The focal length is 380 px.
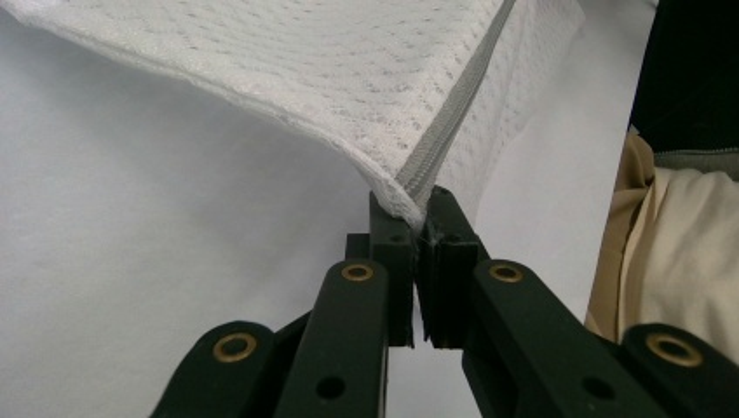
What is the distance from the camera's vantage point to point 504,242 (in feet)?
0.564

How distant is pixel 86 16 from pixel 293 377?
0.368 feet

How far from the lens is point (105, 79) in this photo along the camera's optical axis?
0.118 metres

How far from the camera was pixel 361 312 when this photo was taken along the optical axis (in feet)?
0.204

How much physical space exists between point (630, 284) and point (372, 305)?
250mm

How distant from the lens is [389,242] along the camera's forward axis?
0.262 ft

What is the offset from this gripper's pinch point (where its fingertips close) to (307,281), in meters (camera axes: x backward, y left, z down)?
(-0.014, 0.031, 0.022)

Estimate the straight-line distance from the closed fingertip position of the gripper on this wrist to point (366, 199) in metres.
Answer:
0.031

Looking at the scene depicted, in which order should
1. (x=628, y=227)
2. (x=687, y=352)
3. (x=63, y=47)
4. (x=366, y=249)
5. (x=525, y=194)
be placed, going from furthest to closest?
(x=628, y=227), (x=525, y=194), (x=63, y=47), (x=366, y=249), (x=687, y=352)

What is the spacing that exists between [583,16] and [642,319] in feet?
0.698

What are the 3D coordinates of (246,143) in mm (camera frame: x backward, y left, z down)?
(-131, 43, -23)

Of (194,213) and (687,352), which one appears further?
(194,213)

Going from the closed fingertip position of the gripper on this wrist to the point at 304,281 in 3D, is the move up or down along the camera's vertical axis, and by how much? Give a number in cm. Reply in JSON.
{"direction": "down", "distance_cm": 2.2}

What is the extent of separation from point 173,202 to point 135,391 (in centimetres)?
5.2

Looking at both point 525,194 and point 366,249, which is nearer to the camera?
point 366,249

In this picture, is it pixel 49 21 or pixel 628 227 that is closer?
pixel 49 21

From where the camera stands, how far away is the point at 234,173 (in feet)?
0.415

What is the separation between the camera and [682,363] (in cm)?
5.1

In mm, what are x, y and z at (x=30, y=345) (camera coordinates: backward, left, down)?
(-92, 83, 33)

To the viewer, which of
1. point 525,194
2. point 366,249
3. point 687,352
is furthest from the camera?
point 525,194

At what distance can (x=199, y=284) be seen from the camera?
112 millimetres

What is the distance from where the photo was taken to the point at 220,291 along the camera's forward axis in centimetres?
11.4

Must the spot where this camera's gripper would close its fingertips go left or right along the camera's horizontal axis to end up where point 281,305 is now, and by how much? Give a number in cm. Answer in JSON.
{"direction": "left", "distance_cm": 3.8}

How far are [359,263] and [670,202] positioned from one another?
286mm

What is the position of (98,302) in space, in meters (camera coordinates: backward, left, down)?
(-0.100, 0.072, 0.025)

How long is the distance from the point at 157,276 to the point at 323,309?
70 mm

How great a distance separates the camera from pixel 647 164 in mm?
298
